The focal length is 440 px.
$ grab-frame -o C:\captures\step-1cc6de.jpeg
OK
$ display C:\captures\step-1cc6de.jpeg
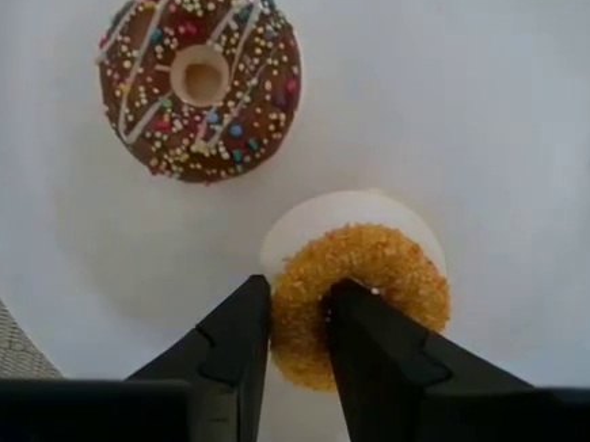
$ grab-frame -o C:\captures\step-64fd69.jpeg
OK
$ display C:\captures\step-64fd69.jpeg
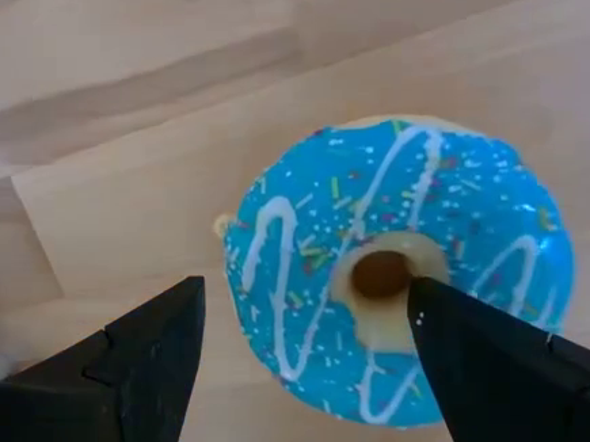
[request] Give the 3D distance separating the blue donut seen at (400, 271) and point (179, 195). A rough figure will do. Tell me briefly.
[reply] Roughly 74 millimeters.
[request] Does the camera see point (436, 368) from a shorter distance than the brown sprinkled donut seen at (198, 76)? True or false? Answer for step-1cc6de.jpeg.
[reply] true
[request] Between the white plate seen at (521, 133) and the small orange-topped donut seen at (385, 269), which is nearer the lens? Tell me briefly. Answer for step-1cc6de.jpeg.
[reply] The small orange-topped donut is nearer the lens.
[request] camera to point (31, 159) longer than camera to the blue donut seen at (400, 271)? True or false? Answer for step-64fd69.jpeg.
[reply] true
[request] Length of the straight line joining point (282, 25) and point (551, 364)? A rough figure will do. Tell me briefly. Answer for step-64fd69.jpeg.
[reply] It's about 105 millimeters.
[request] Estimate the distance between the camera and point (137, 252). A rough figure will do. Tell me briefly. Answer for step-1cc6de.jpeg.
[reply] Close to 110 millimeters.
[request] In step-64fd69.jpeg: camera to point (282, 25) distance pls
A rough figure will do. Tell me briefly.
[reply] The camera is 126 millimeters from point (282, 25).
